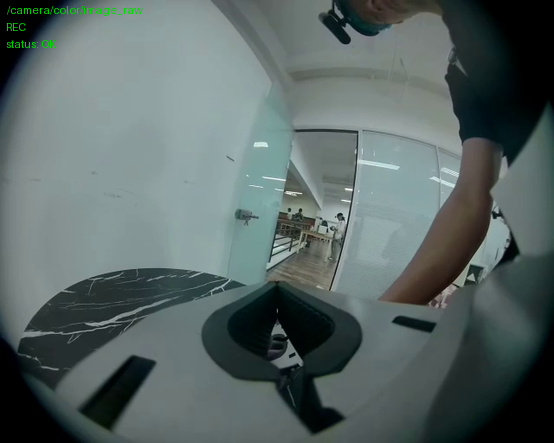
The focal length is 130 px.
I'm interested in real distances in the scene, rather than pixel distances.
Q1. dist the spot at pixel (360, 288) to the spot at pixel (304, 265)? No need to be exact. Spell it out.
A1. one thousand eight hundred eighty-eight millimetres

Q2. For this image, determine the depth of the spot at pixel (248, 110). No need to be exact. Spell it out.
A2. nine hundred six millimetres

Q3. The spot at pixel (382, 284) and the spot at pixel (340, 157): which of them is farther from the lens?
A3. the spot at pixel (340, 157)

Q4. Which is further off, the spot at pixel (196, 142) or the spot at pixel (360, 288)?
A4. the spot at pixel (360, 288)

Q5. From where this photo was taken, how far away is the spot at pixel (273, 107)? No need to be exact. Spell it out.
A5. one thousand one hundred seventy-five millimetres

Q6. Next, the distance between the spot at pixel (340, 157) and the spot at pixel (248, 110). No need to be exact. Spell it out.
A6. one thousand seven hundred eight millimetres

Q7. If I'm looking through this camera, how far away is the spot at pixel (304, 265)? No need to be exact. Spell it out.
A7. three thousand one hundred thirty-one millimetres

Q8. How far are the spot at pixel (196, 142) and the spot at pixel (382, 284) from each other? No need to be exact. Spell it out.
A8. two thousand one hundred eighty-two millimetres

